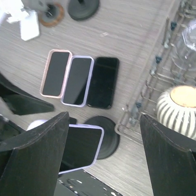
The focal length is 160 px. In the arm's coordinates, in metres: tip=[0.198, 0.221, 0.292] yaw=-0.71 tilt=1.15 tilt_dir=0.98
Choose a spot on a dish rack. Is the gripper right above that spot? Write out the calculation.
Dish rack: pixel (155, 77)
Going straight down, the gripper lands at: (132, 131)
Gap right in the picture: about 0.064 m
Gap up in the picture: about 0.138 m
Picture right, in the arm's axes = (cos(yaw), sin(yaw)) = (cos(-0.71), sin(-0.71)) = (0.758, -0.652)
Picture up, in the arm's axes = (-sin(yaw), cos(yaw)) = (0.652, 0.758)
Move = gap right * picture right + gap up * picture up = 0.064 * (0.758, -0.652) + 0.138 * (0.652, 0.758) = (0.138, 0.063) m
Target = tip + move = (0.198, 0.221) + (0.138, 0.063) = (0.336, 0.284) m
Distance to move = sqrt(0.138^2 + 0.063^2) = 0.152 m
Lined up (within 0.02 m)? 0.152 >= 0.02, so no
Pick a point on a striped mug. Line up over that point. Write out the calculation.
Striped mug: pixel (188, 109)
Going straight down, the gripper lands at: (132, 131)
Gap right in the picture: about 0.105 m
Gap up in the picture: about 0.025 m
Picture right, in the arm's axes = (cos(yaw), sin(yaw)) = (cos(-0.71), sin(-0.71)) = (0.758, -0.652)
Picture up, in the arm's axes = (-sin(yaw), cos(yaw)) = (0.652, 0.758)
Move = gap right * picture right + gap up * picture up = 0.105 * (0.758, -0.652) + 0.025 * (0.652, 0.758) = (0.096, -0.050) m
Target = tip + move = (0.198, 0.221) + (0.096, -0.050) = (0.294, 0.171) m
Distance to move = sqrt(0.096^2 + (-0.050)^2) = 0.108 m
Already lined up (within 0.02 m)? 0.108 >= 0.02, so no
